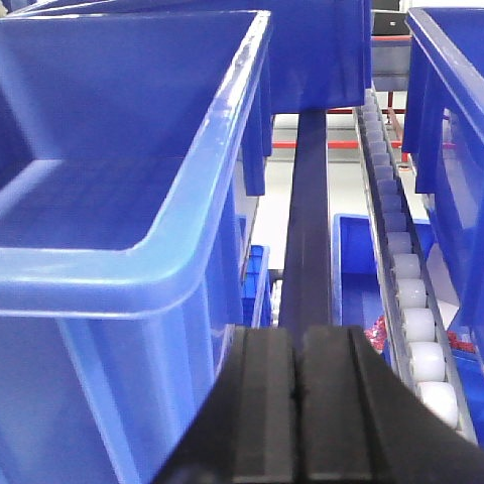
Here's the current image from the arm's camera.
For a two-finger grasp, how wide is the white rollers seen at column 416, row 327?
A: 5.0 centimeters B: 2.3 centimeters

B

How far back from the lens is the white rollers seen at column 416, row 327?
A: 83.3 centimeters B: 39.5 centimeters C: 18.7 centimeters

B

